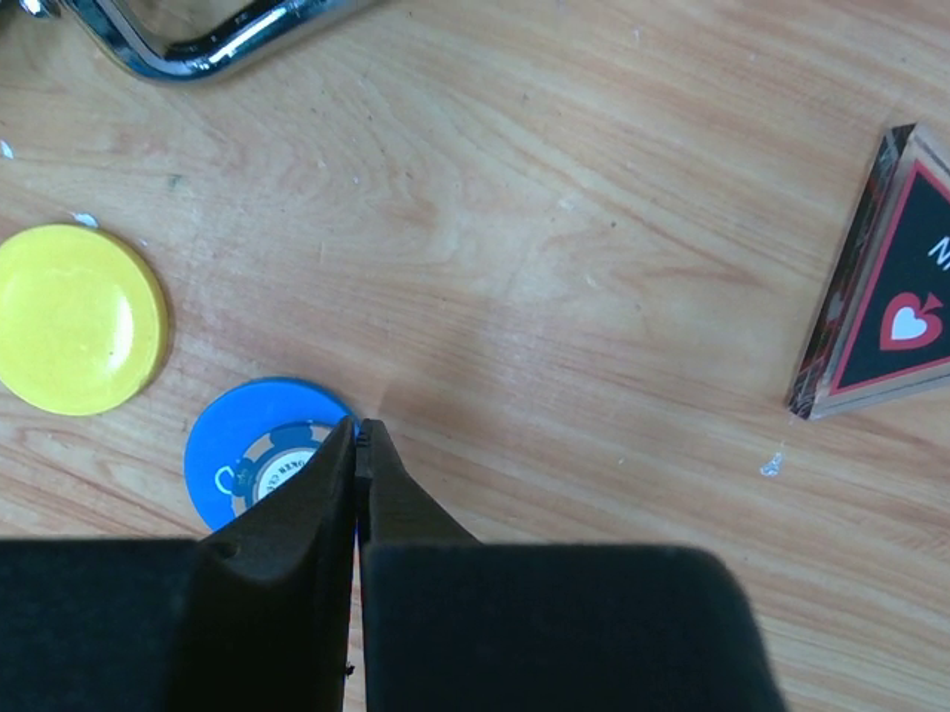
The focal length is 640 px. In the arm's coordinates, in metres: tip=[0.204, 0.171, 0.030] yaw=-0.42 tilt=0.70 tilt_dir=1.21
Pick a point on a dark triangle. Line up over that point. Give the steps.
Dark triangle: at (922, 304)
Spot straight below the gripper: (368, 413)
Offset right in the picture ≈ 0.131 m
Offset up in the picture ≈ 0.030 m
Picture right, in the arm's axes = (cos(yaw), sin(yaw)) = (cos(-0.42), sin(-0.42)) = (0.913, -0.408)
Picture up, in the arm's axes = (-sin(yaw), cos(yaw)) = (0.408, 0.913)
Move = offset right × picture right + offset up × picture up = 0.131 × (0.913, -0.408) + 0.030 × (0.408, 0.913) = (0.132, -0.026) m
Target = tip + move = (0.204, 0.171) + (0.132, -0.026) = (0.336, 0.145) m
Length of the move = √(0.132² + (-0.026)²) = 0.135 m
Lined up before the move (within 0.02 m)? 0.135 ≥ 0.02, so no
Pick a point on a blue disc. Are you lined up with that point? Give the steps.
Blue disc: at (247, 445)
Spot straight below the gripper: (368, 413)
Offset right in the picture ≈ -0.031 m
Offset up in the picture ≈ -0.008 m
Picture right, in the arm's axes = (cos(yaw), sin(yaw)) = (cos(-0.42), sin(-0.42)) = (0.913, -0.408)
Picture up, in the arm's axes = (-sin(yaw), cos(yaw)) = (0.408, 0.913)
Move = offset right × picture right + offset up × picture up = -0.031 × (0.913, -0.408) + (-0.008) × (0.408, 0.913) = (-0.032, 0.005) m
Target = tip + move = (0.204, 0.171) + (-0.032, 0.005) = (0.172, 0.176) m
Length of the move = √((-0.032)² + 0.005²) = 0.032 m
Lined up (within 0.02 m)? 0.032 ≥ 0.02, so no
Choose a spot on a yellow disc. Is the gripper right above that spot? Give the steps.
Yellow disc: at (70, 315)
Spot straight below the gripper: (368, 413)
Offset right in the picture ≈ -0.076 m
Offset up in the picture ≈ 0.025 m
Picture right, in the arm's axes = (cos(yaw), sin(yaw)) = (cos(-0.42), sin(-0.42)) = (0.913, -0.408)
Picture up, in the arm's axes = (-sin(yaw), cos(yaw)) = (0.408, 0.913)
Move = offset right × picture right + offset up × picture up = -0.076 × (0.913, -0.408) + 0.025 × (0.408, 0.913) = (-0.059, 0.054) m
Target = tip + move = (0.204, 0.171) + (-0.059, 0.054) = (0.145, 0.225) m
Length of the move = √((-0.059)² + 0.054²) = 0.080 m
Lined up (within 0.02 m)? 0.080 ≥ 0.02, so no
